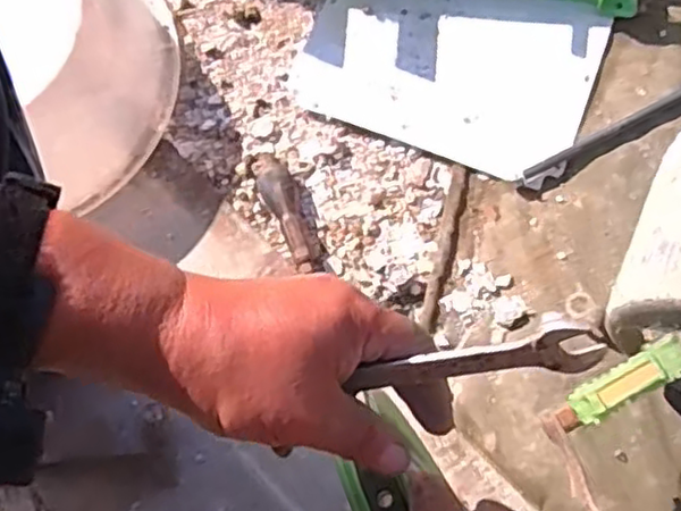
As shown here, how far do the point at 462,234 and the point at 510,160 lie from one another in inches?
3.46

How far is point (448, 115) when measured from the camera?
0.766 metres

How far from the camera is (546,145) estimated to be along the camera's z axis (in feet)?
2.417

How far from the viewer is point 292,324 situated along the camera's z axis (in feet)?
1.025

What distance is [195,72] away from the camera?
80.1 centimetres

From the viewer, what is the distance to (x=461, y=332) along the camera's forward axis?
0.704 metres

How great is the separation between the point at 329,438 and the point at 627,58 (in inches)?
23.04

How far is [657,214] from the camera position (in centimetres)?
55.1

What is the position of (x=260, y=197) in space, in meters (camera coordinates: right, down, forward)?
(-0.077, -0.057, 0.751)

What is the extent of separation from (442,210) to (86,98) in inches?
13.80

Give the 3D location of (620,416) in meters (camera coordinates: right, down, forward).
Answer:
(0.242, 0.139, 0.652)

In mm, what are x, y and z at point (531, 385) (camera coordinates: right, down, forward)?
(170, 115, 674)

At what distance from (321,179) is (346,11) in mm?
186

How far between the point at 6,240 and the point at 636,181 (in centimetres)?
59.8

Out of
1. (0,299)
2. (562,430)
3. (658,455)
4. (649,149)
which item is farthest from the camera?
(649,149)

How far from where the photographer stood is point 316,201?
2.465ft

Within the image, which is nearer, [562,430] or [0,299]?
[0,299]

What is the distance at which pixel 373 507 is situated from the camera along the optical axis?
40.1 centimetres

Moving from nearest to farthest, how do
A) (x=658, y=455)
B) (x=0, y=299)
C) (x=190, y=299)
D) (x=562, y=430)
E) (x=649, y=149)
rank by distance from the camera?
(x=0, y=299), (x=190, y=299), (x=562, y=430), (x=658, y=455), (x=649, y=149)

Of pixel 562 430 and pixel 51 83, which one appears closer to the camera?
pixel 562 430

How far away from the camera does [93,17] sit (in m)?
0.720

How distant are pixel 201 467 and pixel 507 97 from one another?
0.458 meters

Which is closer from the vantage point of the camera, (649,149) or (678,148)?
(678,148)
